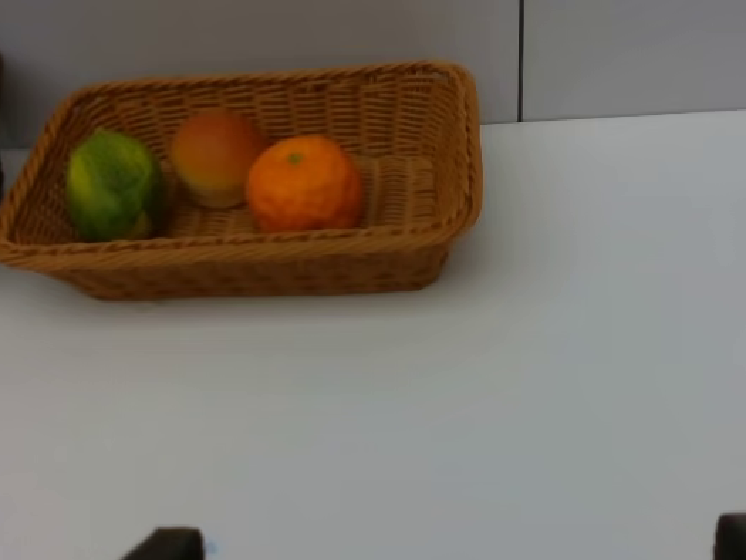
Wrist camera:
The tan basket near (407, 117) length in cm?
29.9 centimetres
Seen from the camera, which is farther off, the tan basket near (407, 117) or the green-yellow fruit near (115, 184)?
The tan basket
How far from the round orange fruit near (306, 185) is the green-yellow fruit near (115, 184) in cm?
11.9 centimetres
